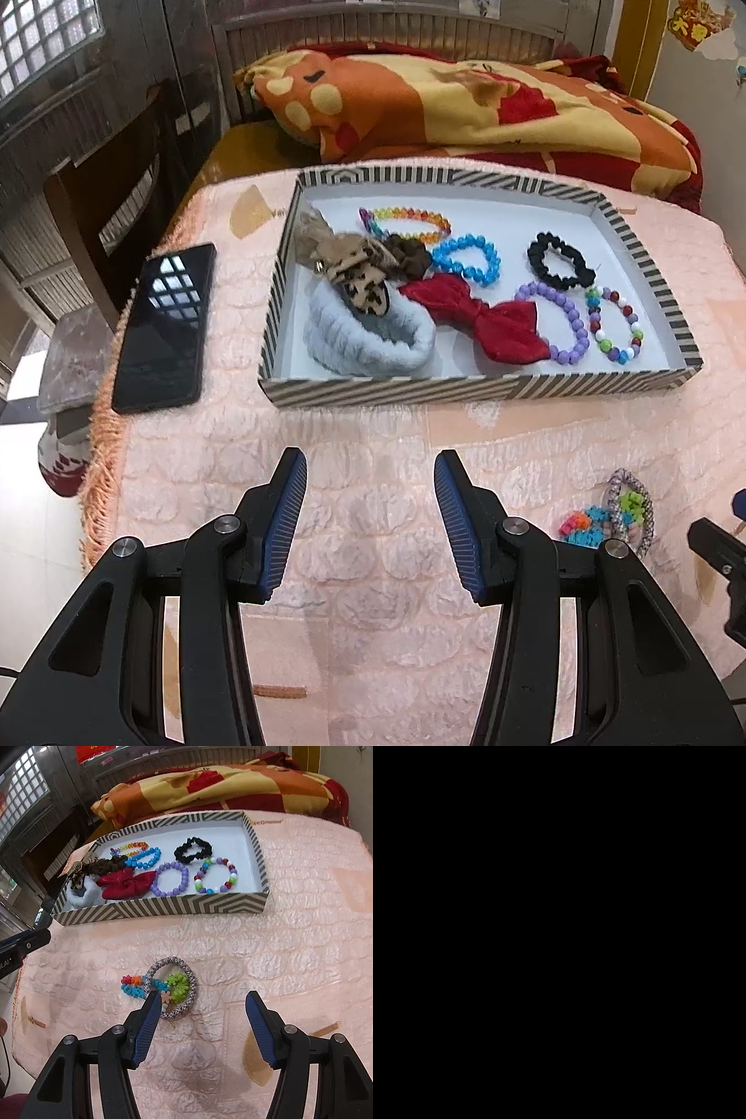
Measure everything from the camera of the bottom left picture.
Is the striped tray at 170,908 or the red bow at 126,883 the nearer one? The striped tray, it seems.
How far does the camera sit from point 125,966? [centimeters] I'd say 19.6 centimeters.
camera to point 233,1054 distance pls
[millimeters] Close to 128 millimeters.
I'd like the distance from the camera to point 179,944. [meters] That's 0.196 meters.
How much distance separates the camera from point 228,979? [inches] Depth: 6.5 inches.
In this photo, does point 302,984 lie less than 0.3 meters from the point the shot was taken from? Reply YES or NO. YES.
